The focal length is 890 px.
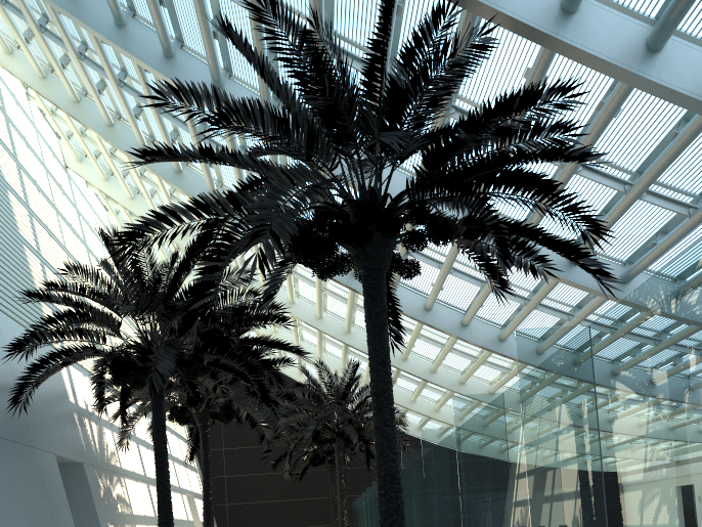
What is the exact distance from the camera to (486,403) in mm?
8623

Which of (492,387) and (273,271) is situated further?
(492,387)

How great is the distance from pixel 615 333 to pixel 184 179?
17.8 m

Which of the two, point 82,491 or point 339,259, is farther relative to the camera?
point 82,491

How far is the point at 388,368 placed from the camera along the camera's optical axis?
927 cm

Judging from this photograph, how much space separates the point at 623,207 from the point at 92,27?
30.7ft

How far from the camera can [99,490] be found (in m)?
18.7

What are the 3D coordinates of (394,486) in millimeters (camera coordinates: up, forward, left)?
(-2233, 8829, -436)

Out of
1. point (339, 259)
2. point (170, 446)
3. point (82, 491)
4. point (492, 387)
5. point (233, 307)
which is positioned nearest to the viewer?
point (339, 259)

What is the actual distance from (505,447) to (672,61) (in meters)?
4.37

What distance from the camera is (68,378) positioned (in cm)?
1940

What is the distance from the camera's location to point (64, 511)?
15608 millimetres

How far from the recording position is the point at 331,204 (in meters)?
9.71

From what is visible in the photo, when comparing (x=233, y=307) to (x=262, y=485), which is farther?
(x=262, y=485)

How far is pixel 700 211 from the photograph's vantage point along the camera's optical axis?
12378 millimetres

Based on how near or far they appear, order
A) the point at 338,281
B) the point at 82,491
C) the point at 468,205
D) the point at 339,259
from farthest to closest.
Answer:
the point at 338,281 → the point at 82,491 → the point at 339,259 → the point at 468,205

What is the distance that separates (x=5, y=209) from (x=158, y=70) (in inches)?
204

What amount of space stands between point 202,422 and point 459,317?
654 centimetres

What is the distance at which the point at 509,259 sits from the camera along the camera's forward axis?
26.1 feet

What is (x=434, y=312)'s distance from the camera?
21439 millimetres

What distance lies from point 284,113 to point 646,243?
8175 mm

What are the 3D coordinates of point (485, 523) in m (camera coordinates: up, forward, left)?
(-2.47, 8.28, -1.30)

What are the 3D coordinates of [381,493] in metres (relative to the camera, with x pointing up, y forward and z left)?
(-2.31, 8.82, -0.30)
